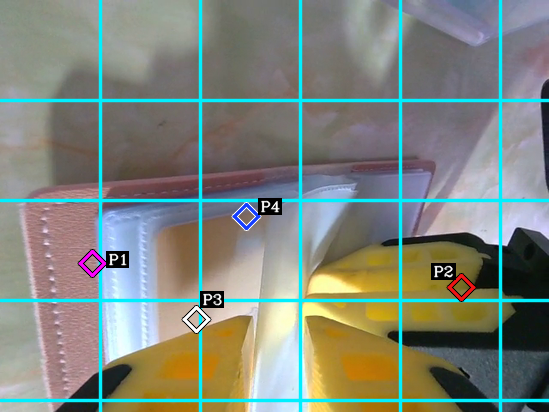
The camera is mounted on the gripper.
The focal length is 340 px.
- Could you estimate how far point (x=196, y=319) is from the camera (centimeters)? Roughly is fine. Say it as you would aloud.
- ten centimetres
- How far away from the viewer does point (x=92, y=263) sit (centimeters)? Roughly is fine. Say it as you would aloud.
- eight centimetres
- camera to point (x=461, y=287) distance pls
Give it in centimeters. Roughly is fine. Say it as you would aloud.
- twelve centimetres
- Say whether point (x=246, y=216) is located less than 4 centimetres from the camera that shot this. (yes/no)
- no
